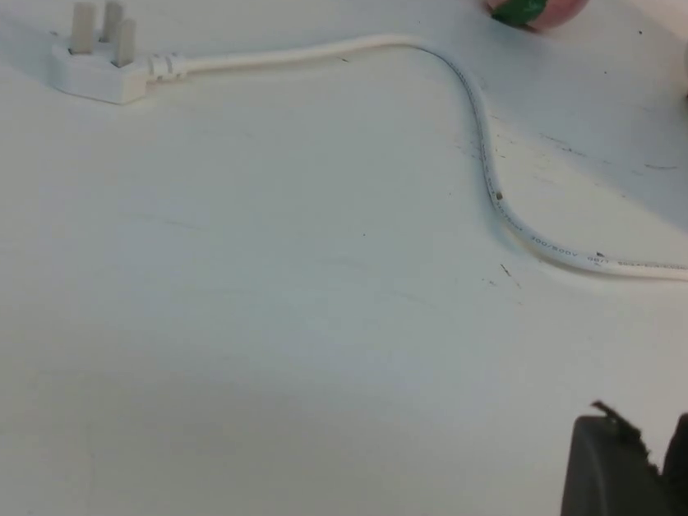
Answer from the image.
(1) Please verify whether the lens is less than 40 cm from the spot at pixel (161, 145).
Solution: yes
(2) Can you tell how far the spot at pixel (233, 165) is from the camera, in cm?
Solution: 28.9 cm
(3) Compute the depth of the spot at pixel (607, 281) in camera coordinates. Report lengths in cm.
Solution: 33.9 cm
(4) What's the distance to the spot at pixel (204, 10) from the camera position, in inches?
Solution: 14.2 in
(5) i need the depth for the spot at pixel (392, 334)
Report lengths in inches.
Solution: 10.3 in
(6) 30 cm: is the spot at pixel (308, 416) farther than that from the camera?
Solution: no
